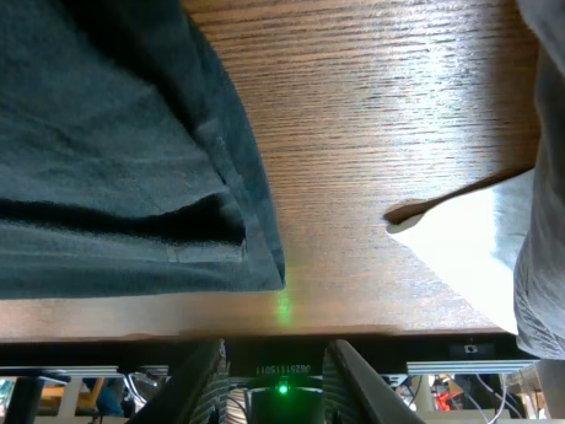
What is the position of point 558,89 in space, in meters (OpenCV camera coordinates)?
(0.051, -0.023, 0.074)

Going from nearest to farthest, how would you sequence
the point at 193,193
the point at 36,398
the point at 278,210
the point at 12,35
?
the point at 12,35
the point at 193,193
the point at 278,210
the point at 36,398

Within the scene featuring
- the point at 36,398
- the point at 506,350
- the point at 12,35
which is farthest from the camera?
the point at 36,398

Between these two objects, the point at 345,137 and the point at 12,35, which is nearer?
the point at 12,35

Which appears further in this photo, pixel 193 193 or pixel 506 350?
pixel 506 350

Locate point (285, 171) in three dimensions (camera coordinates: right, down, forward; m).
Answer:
(0.001, -0.013, 0.133)

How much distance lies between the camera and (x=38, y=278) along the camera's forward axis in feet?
0.612

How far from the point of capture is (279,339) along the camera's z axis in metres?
0.328

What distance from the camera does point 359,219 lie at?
0.523 ft

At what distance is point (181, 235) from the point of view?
0.481 feet

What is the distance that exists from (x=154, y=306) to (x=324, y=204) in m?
0.159

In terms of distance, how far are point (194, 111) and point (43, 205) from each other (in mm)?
71

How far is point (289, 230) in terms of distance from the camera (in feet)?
0.550

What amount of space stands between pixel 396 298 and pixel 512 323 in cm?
10.2

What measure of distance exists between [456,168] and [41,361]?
0.381 metres

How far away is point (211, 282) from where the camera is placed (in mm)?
195

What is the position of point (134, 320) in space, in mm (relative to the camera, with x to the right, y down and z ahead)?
(-106, 78, 283)

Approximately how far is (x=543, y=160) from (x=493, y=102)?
0.024 meters

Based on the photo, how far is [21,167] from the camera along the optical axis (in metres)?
0.113

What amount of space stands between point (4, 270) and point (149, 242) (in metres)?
0.087

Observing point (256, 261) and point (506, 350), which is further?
point (506, 350)

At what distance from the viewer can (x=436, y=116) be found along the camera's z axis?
0.111 meters

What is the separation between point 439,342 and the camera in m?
0.323
